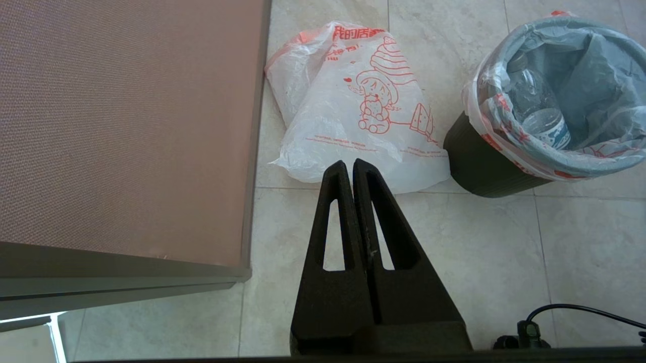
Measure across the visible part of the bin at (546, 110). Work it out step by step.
Physical span: about 24.2 cm
Edge pixels: (529, 23), (561, 180)
Apparent span = sqrt((561 - 529)^2 + (180 - 23)^2) = 160 px
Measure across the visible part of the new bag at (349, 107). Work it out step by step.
Physical span: about 31.2 cm
Edge pixels: (280, 110), (429, 104)
Apparent span = sqrt((429 - 280)^2 + (110 - 104)^2) = 149 px
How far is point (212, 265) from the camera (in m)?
0.42
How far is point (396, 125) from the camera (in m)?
0.65
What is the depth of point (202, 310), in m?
0.63
